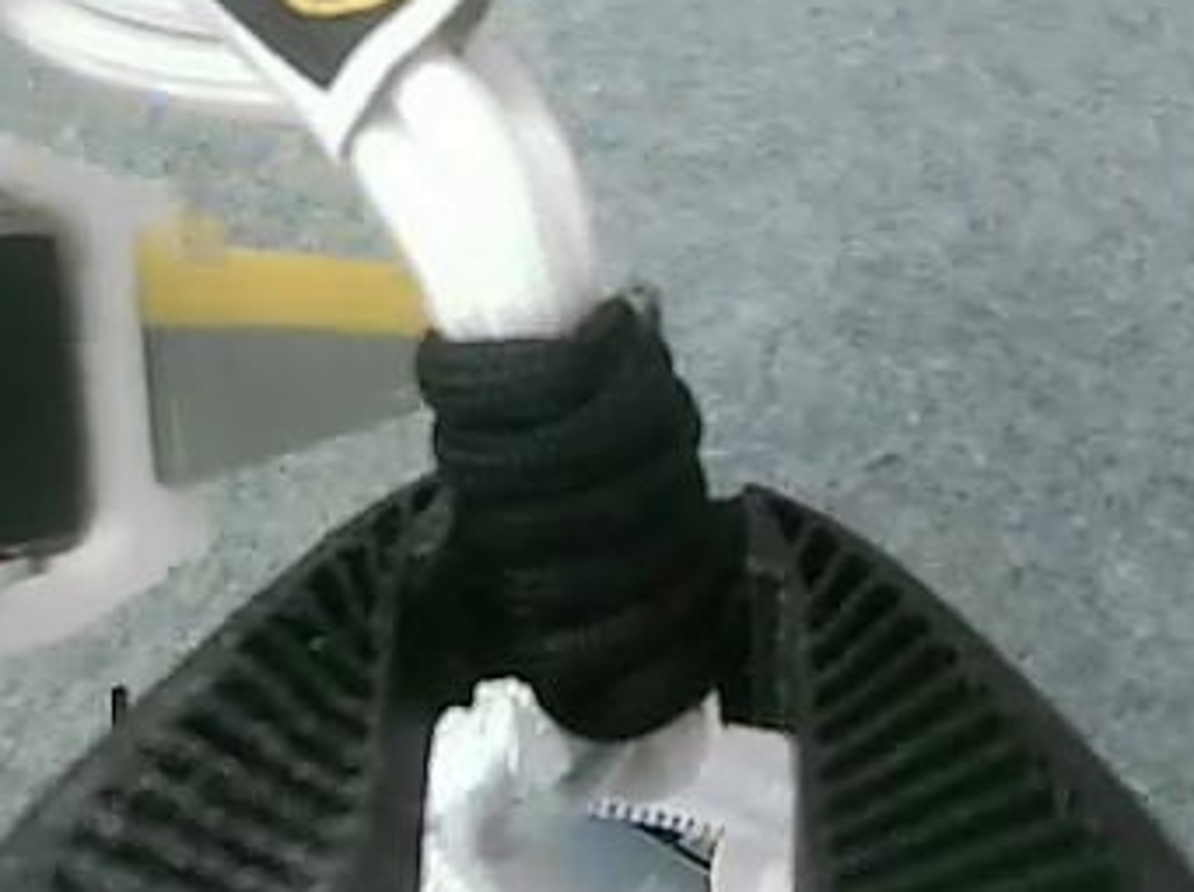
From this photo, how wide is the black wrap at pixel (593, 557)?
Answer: 0.8 inches.
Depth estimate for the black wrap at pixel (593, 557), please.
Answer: 4.7 inches.
